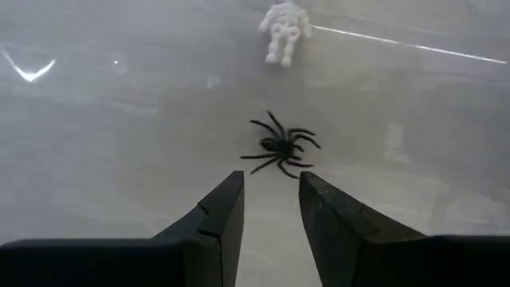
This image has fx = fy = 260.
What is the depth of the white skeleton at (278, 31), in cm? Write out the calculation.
Physical span ≈ 1.6 cm
Opposite edges: (262, 21), (295, 42)
Span in pixels = sqrt((295 - 262)^2 + (42 - 21)^2) = 39 px
Distance = focal length * physical span / span in pixels = 260 * 1.6 / 39 = 10.7 cm
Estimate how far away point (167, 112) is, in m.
0.123
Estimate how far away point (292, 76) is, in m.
0.116
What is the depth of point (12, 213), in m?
0.144
